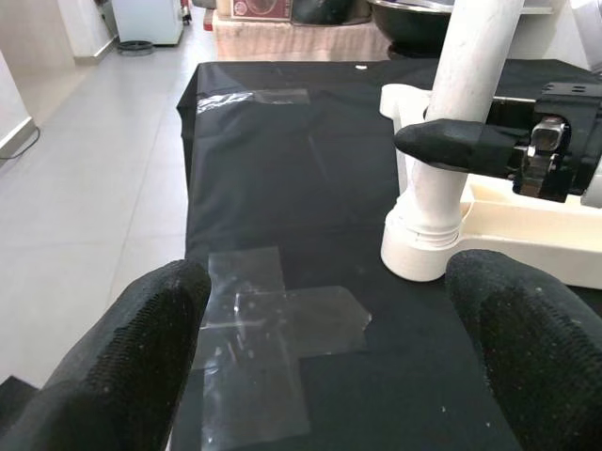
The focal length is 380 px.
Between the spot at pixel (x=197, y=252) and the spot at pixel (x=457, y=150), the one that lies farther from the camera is the spot at pixel (x=197, y=252).
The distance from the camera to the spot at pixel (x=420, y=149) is 24cm.
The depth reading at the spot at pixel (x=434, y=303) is 29cm.
